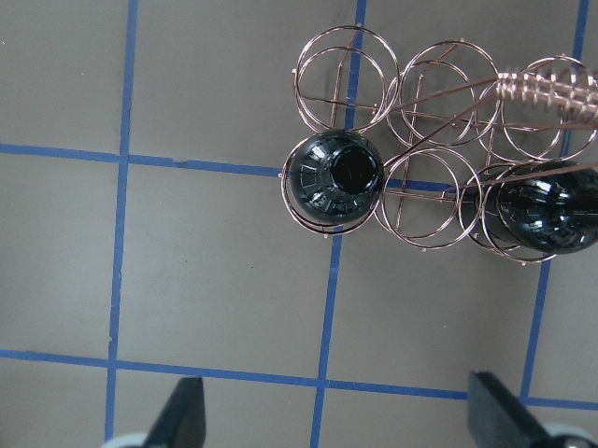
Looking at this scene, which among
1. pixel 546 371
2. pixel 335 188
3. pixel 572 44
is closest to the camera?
pixel 335 188

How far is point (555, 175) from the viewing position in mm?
319

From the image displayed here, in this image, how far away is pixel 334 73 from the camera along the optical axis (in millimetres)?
469

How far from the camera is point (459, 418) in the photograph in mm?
510

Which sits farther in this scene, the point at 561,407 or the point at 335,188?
the point at 561,407

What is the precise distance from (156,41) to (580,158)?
1.584 feet

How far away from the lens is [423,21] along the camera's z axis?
46.3 centimetres

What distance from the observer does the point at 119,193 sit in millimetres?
481

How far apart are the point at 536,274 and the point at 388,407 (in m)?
0.23

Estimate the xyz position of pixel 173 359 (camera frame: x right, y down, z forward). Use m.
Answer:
(-0.153, 0.162, 0.502)

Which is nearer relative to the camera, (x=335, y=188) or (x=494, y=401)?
(x=494, y=401)

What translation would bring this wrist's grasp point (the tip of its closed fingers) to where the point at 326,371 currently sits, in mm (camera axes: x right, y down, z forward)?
(15, 116, 344)

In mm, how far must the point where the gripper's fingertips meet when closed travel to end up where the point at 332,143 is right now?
187

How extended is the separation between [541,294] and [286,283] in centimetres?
29.2

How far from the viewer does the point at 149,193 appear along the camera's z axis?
0.48 m

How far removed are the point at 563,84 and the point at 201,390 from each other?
0.17m

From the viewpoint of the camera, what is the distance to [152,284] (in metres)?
0.49

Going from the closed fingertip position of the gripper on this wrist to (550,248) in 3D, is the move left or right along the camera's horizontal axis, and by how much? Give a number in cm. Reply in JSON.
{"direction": "right", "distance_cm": 17.5}

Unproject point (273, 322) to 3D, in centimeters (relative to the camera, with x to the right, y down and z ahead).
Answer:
(-3.6, 11.7, 49.7)

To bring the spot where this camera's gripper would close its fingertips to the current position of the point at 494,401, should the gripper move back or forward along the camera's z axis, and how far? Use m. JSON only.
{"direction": "back", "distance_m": 0.035}

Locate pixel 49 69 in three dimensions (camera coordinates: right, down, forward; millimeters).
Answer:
(-277, -165, 467)

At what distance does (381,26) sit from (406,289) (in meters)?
0.29

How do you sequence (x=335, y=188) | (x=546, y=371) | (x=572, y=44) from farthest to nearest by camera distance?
(x=546, y=371) → (x=572, y=44) → (x=335, y=188)

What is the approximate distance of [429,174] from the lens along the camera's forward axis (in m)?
0.48

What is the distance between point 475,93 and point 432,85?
0.157 ft

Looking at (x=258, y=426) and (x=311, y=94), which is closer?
(x=311, y=94)

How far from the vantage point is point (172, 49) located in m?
0.47
